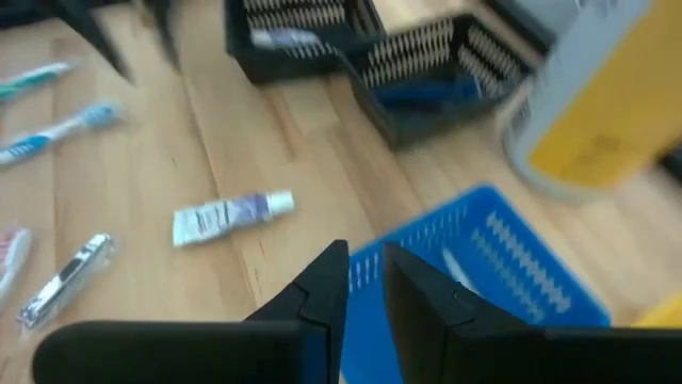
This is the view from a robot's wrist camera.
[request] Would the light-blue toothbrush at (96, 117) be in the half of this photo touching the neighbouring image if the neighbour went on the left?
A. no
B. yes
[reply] B
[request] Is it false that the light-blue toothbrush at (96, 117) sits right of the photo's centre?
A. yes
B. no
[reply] A
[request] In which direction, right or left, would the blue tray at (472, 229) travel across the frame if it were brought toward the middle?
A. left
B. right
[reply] A
